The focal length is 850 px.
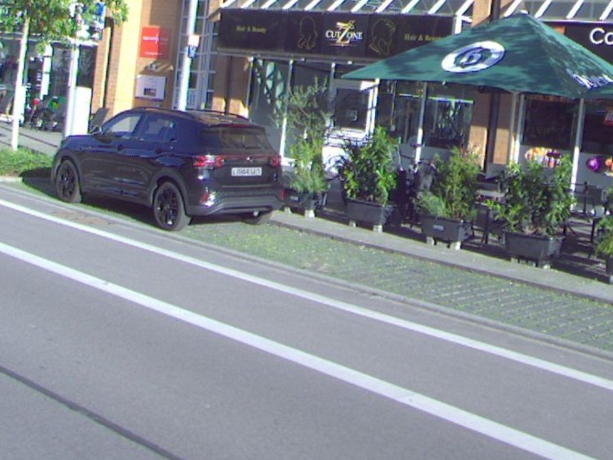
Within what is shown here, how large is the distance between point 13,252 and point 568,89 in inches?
271

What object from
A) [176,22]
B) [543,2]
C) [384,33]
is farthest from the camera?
[176,22]

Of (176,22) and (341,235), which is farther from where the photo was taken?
(176,22)

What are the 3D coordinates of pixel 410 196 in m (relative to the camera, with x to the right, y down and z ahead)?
(1.67, -0.52, 13.59)

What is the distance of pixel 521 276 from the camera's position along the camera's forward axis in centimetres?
1026

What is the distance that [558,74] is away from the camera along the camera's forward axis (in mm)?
11055

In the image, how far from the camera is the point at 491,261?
11.1 metres

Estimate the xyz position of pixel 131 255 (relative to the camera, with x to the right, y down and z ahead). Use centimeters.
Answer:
(-191, 25, 969)

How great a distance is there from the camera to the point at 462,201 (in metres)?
11.6

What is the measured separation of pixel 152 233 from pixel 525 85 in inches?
212

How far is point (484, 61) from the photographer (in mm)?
12048

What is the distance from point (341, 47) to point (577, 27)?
553cm

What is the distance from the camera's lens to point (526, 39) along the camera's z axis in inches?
478

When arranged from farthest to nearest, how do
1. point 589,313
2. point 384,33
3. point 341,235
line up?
point 384,33, point 341,235, point 589,313

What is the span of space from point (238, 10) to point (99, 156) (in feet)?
29.9

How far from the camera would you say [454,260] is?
430 inches

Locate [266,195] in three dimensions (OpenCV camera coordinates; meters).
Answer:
(-0.55, -0.48, 12.19)

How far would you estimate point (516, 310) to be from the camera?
28.5 ft

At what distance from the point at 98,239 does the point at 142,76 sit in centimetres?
1590

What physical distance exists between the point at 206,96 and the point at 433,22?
8000mm

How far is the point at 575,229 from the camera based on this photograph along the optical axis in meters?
15.2

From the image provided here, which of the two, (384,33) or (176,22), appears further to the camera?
(176,22)
